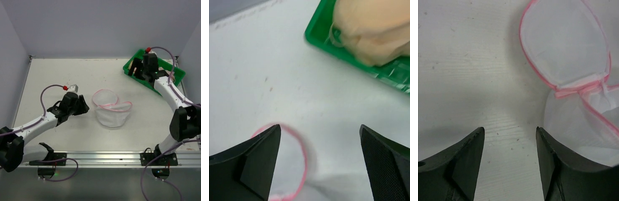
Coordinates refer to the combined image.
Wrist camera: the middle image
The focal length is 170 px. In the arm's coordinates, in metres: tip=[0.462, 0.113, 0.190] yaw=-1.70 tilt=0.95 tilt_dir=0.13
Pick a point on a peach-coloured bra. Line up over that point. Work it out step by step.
Peach-coloured bra: pixel (384, 25)
Spot straight below the gripper: (351, 115)
Error right in the image ≈ 0.059 m
Error up in the image ≈ 0.136 m
Image right, in the arm's axes = (cos(yaw), sin(yaw)) = (cos(-1.70), sin(-1.70)) = (-0.129, -0.992)
Image up, in the arm's axes = (-sin(yaw), cos(yaw)) = (0.992, -0.129)
Move = error right × image right + error up × image up = 0.059 × (-0.129, -0.992) + 0.136 × (0.992, -0.129) = (0.127, -0.076) m
New position = tip + move = (0.462, 0.113) + (0.127, -0.076) = (0.589, 0.037) m
Distance to move = √(0.127² + (-0.076)²) = 0.148 m
Lined up before moving (within 0.02 m)? 0.148 ≥ 0.02, so no
